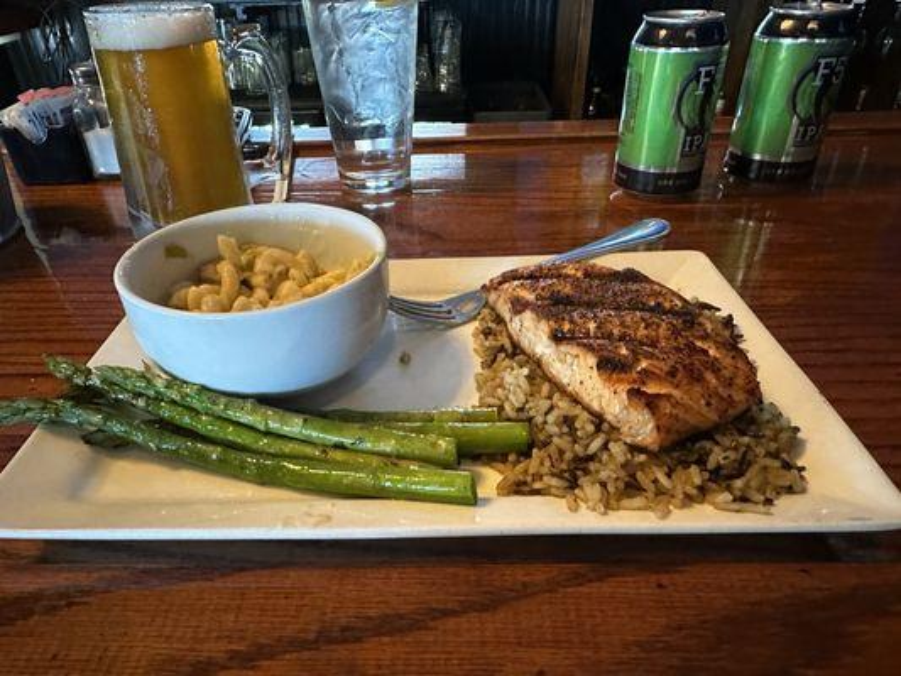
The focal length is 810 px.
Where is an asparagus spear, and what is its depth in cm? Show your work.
Pixel: (208, 421)
Opposite edges: (49, 367), (404, 462)
Apparent span = sqrt((404 - 49)**2 + (462 - 367)**2) = 367 px
True span ~ 14.3 cm
Distance = focal length * true span / apparent span = 810 * 14.3 / 367 = 31.6 cm
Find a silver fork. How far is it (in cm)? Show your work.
Pixel: (475, 296)
Opposite edges: (398, 313), (668, 225)
Apparent span = sqrt((668 - 398)**2 + (313 - 225)**2) = 284 px
True span ~ 14.5 cm
Distance = focal length * true span / apparent span = 810 * 14.5 / 284 = 41.4 cm
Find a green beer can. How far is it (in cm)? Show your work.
Pixel: (670, 100)
Opposite edges: (649, 193), (690, 10)
Apparent span = sqrt((690 - 649)**2 + (193 - 10)**2) = 188 px
True span ~ 11.7 cm
Distance = focal length * true span / apparent span = 810 * 11.7 / 188 = 50.4 cm
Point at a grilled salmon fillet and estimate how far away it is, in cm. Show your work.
Pixel: (629, 348)
Opposite edges: (491, 281), (748, 406)
Apparent span = sqrt((748 - 491)**2 + (406 - 281)**2) = 286 px
True span ~ 12.1 cm
Distance = focal length * true span / apparent span = 810 * 12.1 / 286 = 34.3 cm
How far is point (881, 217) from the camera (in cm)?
52.3
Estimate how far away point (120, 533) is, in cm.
27.9
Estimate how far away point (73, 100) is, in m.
0.57
